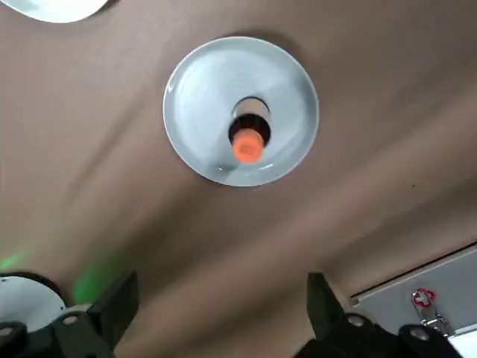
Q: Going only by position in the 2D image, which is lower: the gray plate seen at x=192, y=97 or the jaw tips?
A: the jaw tips
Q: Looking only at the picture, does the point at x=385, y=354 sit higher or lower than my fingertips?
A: lower
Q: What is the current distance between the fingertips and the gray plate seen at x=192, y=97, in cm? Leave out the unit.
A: 24.4
